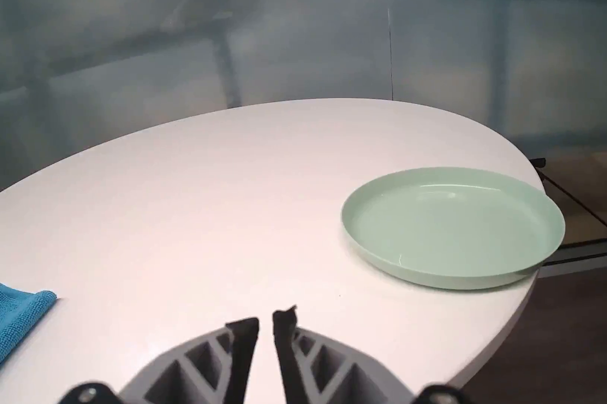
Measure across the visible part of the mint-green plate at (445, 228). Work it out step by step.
Real span ≈ 17.7 cm
Opposite edges: (344, 228), (564, 228)
Apparent span = 564 − 344 = 220 px
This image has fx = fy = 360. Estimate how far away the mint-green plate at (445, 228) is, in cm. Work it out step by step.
Depth = focal length × real span ÷ apparent span = 360 × 17.7 ÷ 220 = 29.0 cm
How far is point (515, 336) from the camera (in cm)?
100.5
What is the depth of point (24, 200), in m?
0.602
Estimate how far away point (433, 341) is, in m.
0.217
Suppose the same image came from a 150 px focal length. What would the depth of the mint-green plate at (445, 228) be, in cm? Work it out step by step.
Depth = focal length × real span ÷ apparent span = 150 × 17.7 ÷ 220 = 12.1 cm
